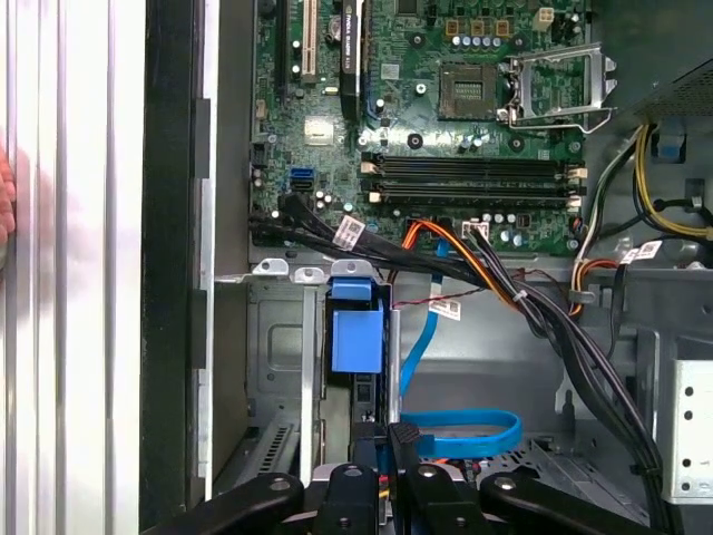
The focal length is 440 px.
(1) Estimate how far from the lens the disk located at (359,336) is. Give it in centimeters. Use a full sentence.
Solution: The disk located at (359,336) has a depth from the camera of 18.8 centimeters.
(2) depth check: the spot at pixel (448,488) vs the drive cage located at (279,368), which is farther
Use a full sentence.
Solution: Between the spot at pixel (448,488) and the drive cage located at (279,368), the more distant from the lens is the drive cage located at (279,368).
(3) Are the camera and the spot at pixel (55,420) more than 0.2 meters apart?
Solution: Yes.
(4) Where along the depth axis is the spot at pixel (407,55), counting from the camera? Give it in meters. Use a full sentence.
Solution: The spot at pixel (407,55) appears at a camera distance of 0.327 meters.
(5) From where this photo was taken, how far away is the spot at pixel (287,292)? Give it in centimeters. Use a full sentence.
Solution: From the lens, the spot at pixel (287,292) is about 34.0 centimeters away.
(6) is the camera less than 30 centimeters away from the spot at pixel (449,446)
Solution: Yes.
